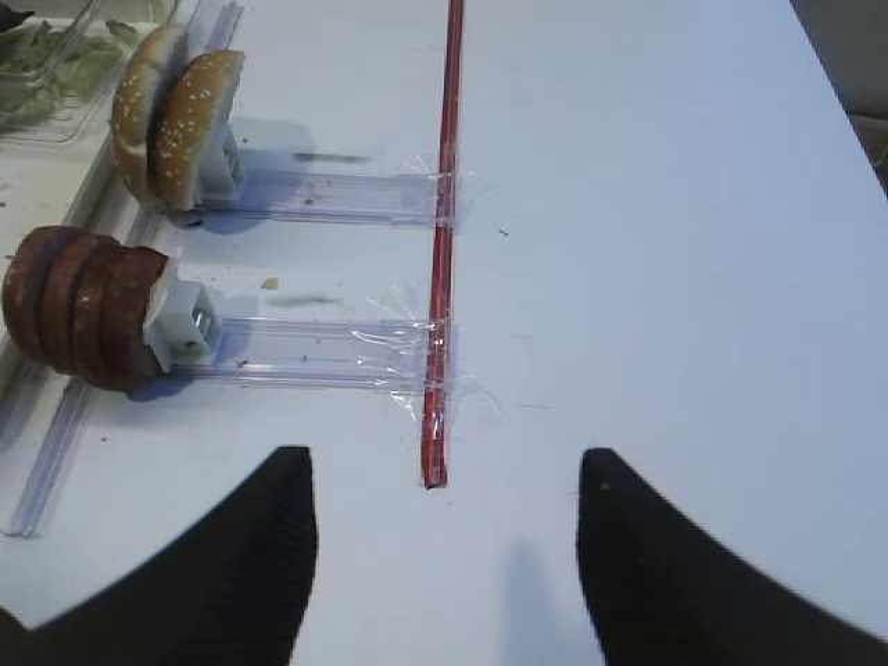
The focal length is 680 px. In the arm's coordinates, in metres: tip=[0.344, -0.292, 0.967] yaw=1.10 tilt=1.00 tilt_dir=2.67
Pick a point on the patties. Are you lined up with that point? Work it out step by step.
Patties: pixel (81, 305)
Going straight down, the gripper lands at: (445, 637)
Offset right in the picture ≈ -0.148 m
Offset up in the picture ≈ 0.113 m
Picture right, in the arm's axes = (cos(yaw), sin(yaw)) = (cos(1.10), sin(1.10)) = (0.454, 0.891)
Picture up, in the arm's axes = (-sin(yaw), cos(yaw)) = (-0.891, 0.454)
Move = offset right × picture right + offset up × picture up = -0.148 × (0.454, 0.891) + 0.113 × (-0.891, 0.454) = (-0.168, -0.081) m
Goal = tip + move = (0.344, -0.292) + (-0.168, -0.081) = (0.176, -0.373) m
Length of the move = √((-0.168)² + (-0.081)²) = 0.187 m
Lined up (within 0.02 m)? 0.187 ≥ 0.02, so no
